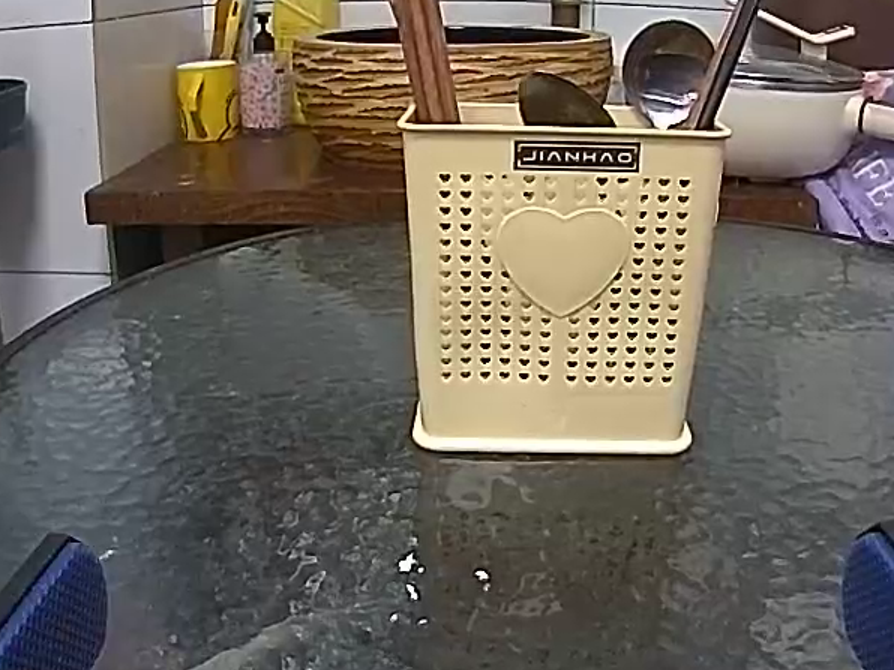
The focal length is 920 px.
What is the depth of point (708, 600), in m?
0.325
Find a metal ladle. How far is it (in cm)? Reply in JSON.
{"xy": [668, 74], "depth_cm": 42.7}
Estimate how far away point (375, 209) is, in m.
0.949
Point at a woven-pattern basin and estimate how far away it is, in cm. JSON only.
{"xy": [350, 98], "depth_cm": 97.9}
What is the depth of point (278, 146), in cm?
116.4
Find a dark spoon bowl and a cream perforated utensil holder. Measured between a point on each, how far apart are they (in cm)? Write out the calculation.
Dark spoon bowl: pixel (563, 104), depth ≈ 38.0 cm
Cream perforated utensil holder: pixel (563, 291), depth ≈ 40.5 cm
Offset across the image ≈ 7.9 cm
Depth offset = 40.5 - 38.0 = 2.5 cm
Distance = √(offset across the image² + depth offset²) = √(7.9² + 2.5²) = 8.3 cm
